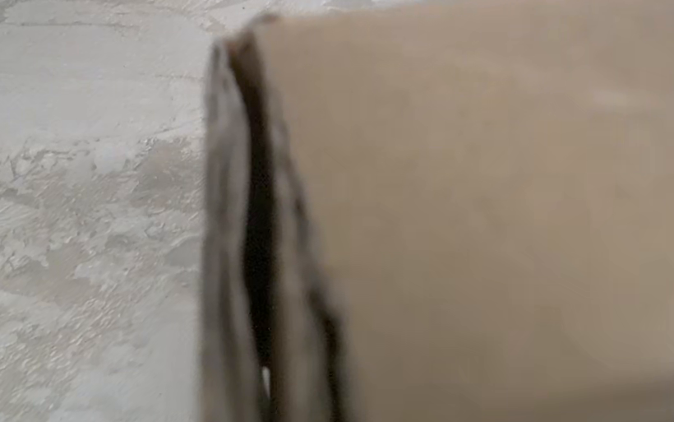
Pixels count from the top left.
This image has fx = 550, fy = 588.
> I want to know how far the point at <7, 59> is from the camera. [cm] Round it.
28 cm or so.
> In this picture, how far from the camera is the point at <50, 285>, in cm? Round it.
Around 20 cm.
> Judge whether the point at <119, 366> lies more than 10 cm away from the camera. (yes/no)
Yes.
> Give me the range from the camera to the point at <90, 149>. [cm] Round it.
Somewhere near 25 cm.
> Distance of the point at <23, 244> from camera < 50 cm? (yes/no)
Yes.
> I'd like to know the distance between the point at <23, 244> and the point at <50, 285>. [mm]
Looks like 24 mm.
